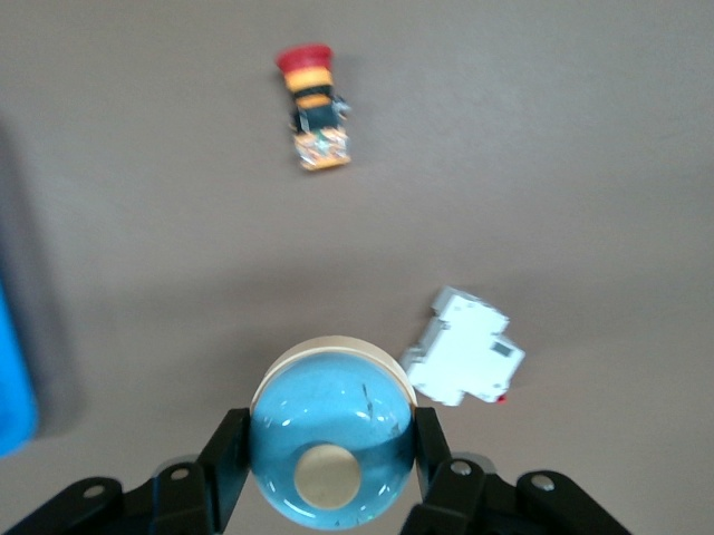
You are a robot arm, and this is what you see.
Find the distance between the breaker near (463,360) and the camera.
12.1 inches.
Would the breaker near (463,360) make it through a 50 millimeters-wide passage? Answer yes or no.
No.
